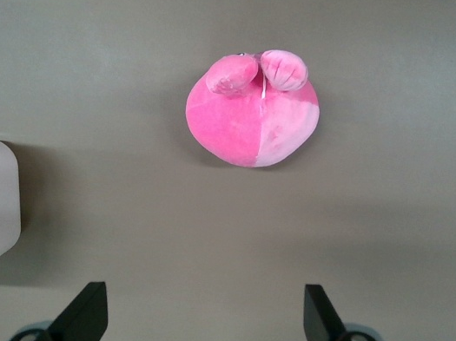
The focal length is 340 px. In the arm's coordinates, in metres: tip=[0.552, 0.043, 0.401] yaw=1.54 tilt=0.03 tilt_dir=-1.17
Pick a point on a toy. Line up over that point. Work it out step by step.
Toy: at (253, 116)
Spot straight below the gripper: (230, 175)
Offset right in the image ≈ 0.033 m
Offset up in the image ≈ 0.091 m
Image right, in the arm's axes = (cos(yaw), sin(yaw)) = (cos(1.54), sin(1.54)) = (0.031, 1.000)
Image up, in the arm's axes = (-sin(yaw), cos(yaw)) = (-1.000, 0.031)
Move = offset right × image right + offset up × image up = 0.033 × (0.031, 1.000) + 0.091 × (-1.000, 0.031) = (-0.090, 0.036) m
Target = tip + move = (0.552, 0.043) + (-0.090, 0.036) = (0.462, 0.079) m
Distance to move = √((-0.090)² + 0.036²) = 0.097 m
Lined up before moving (within 0.02 m)? 0.097 ≥ 0.02, so no
